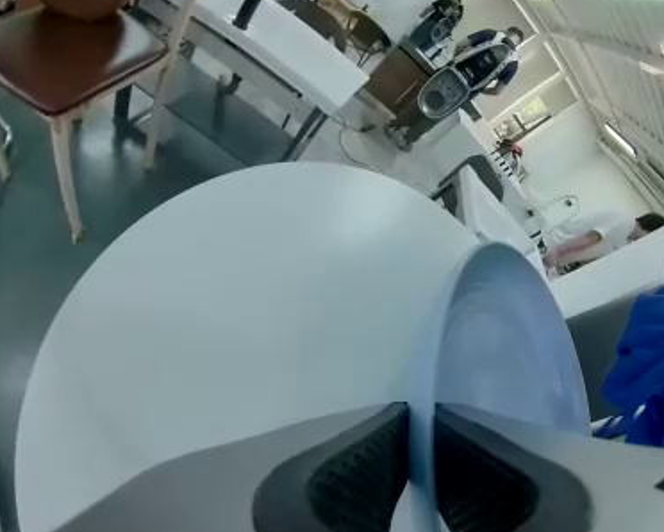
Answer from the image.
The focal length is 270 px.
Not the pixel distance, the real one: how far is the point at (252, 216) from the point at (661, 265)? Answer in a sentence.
The point at (661, 265) lies at a distance from the point at (252, 216) of about 143 centimetres.
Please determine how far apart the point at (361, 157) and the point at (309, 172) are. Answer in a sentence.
The estimated distance from the point at (309, 172) to the point at (361, 157) is 202 centimetres.
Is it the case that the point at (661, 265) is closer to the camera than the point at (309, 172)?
Nope
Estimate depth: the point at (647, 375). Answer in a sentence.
The estimated depth of the point at (647, 375) from the camera is 8 centimetres.
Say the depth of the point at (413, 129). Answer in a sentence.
The point at (413, 129) appears at a camera distance of 239 centimetres.
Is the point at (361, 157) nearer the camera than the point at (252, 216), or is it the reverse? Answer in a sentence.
Between the point at (361, 157) and the point at (252, 216), the lens is nearest to the point at (252, 216).
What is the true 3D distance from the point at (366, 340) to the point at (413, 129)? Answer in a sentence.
The straight-line distance between the point at (366, 340) and the point at (413, 129) is 272 centimetres.
